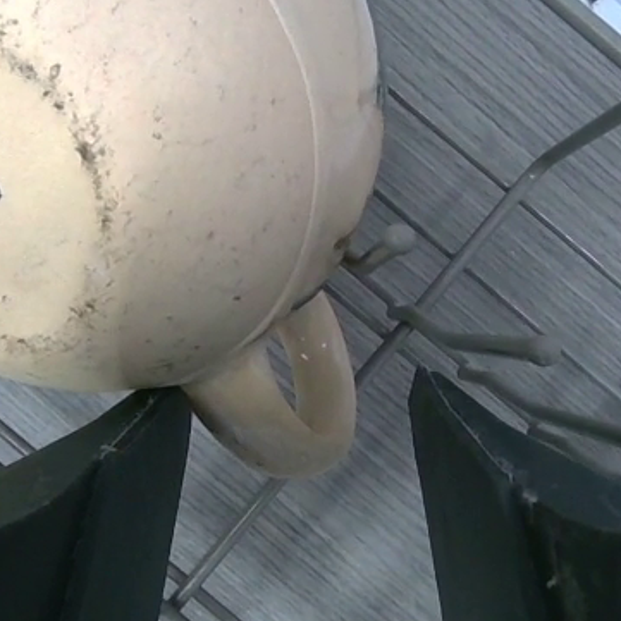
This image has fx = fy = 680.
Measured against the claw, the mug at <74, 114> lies left.
